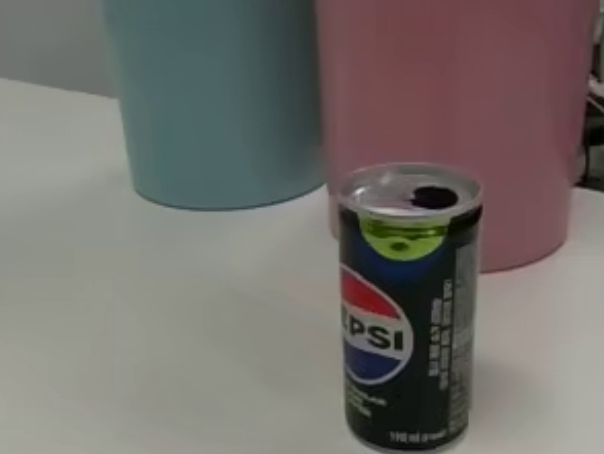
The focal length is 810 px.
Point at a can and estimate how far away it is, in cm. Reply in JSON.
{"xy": [407, 257], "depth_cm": 27.7}
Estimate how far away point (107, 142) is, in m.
0.691
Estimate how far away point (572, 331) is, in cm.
39.1
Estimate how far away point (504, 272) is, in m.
0.449
